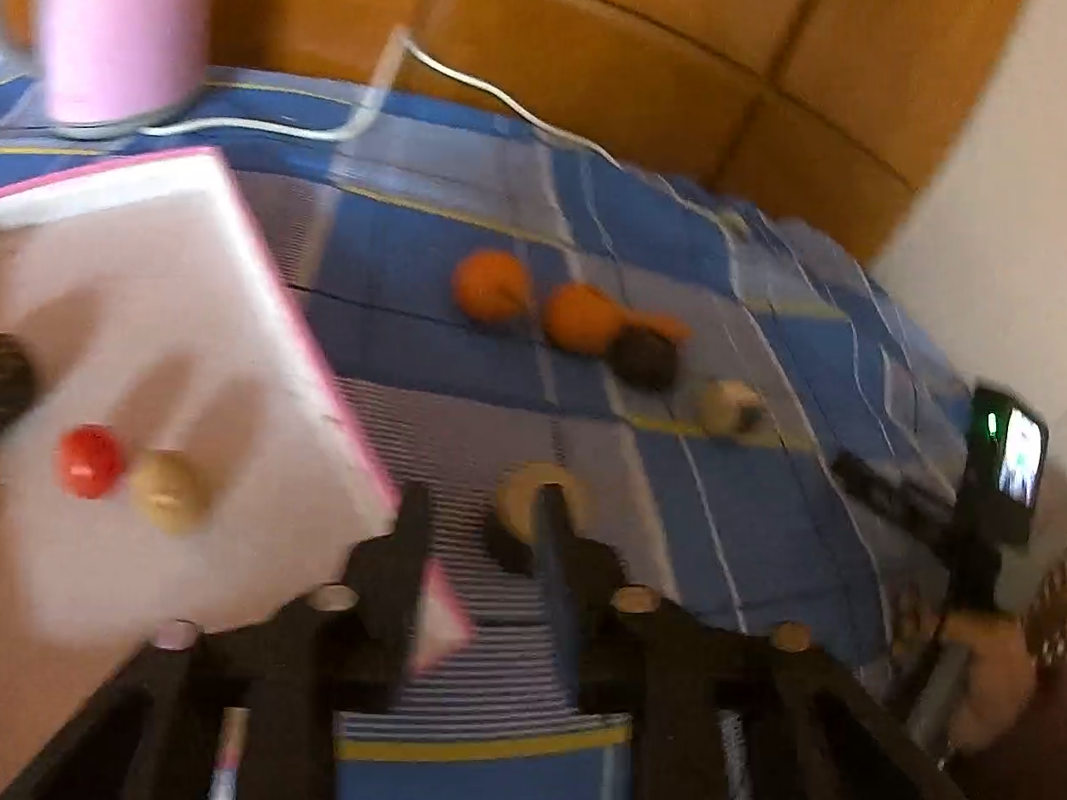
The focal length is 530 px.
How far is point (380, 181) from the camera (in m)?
0.35
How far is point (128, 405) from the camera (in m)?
0.18
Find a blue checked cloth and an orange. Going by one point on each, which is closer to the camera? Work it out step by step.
Blue checked cloth: pixel (485, 772), depth ≈ 13.4 cm
Orange: pixel (490, 283), depth ≈ 26.9 cm
Comparison: 13.4 < 26.9
Closer to the camera: blue checked cloth
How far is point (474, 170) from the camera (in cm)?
41.1
